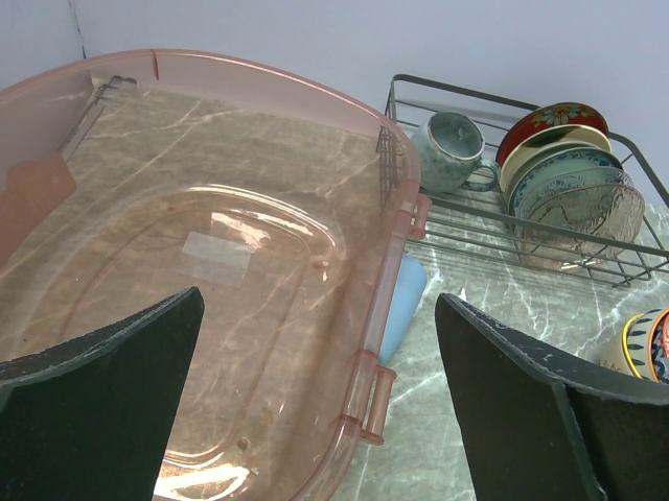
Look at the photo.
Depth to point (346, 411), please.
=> Close to 229 mm.
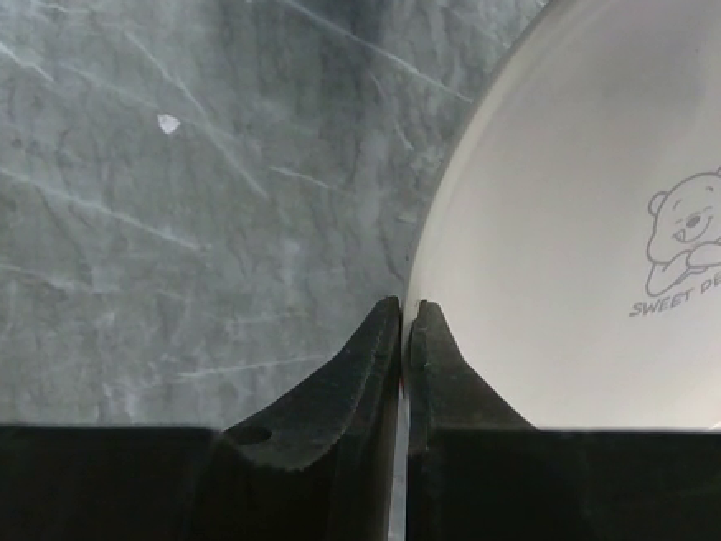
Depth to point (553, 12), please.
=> Close to 115 mm.
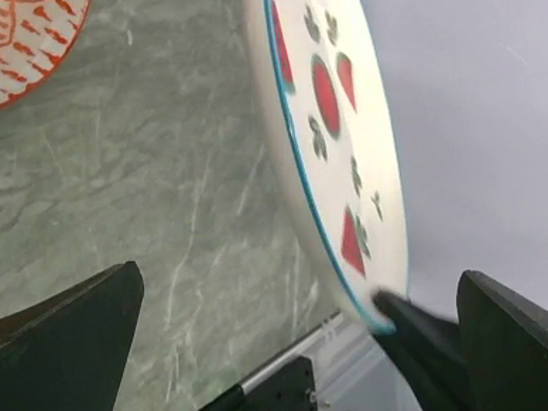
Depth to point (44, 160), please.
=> Close to 329 mm.
